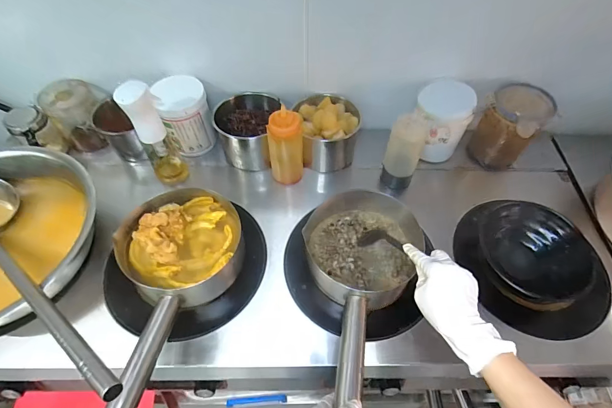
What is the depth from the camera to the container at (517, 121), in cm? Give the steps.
Edge pixels: (538, 86), (473, 160)
Physical size parallel to the image plane ≈ 21.7 cm
Size in pixels = sqrt((538 - 473)^2 + (160 - 86)^2) = 98 px
Focal length ≈ 350 px
Distance = focal length * physical size / size in pixels = 350 * 21.7 / 98 = 77.5 cm
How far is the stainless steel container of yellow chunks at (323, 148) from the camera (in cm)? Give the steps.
Edge pixels: (326, 93), (326, 172)
Physical size parallel to the image plane ≈ 17.9 cm
Size in pixels = 172 - 93 = 79 px
Distance = focal length * physical size / size in pixels = 350 * 17.9 / 79 = 79.3 cm
